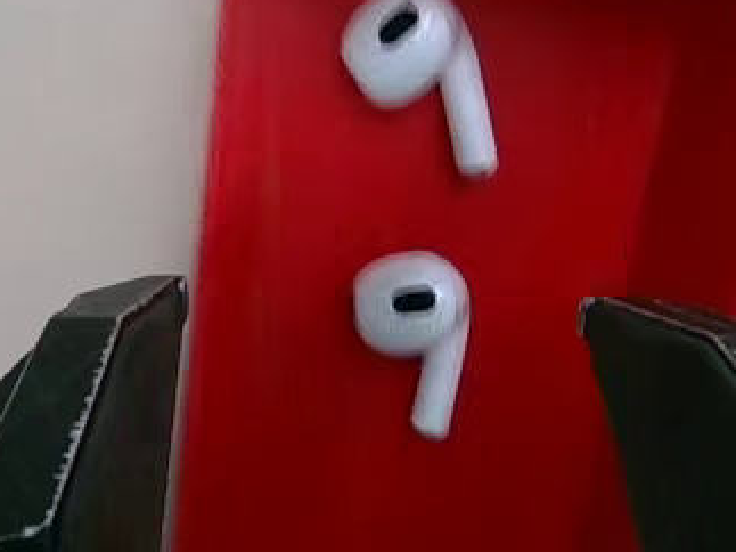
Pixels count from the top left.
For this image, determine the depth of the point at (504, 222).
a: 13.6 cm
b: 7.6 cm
a
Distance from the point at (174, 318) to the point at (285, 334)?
3.0 cm
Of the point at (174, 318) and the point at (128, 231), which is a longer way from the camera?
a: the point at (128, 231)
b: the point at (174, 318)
a
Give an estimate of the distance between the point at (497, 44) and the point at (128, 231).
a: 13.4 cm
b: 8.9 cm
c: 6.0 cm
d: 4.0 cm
c
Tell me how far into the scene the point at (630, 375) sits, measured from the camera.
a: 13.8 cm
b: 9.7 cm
b
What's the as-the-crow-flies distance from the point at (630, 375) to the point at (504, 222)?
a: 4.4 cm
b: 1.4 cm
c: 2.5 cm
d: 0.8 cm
a
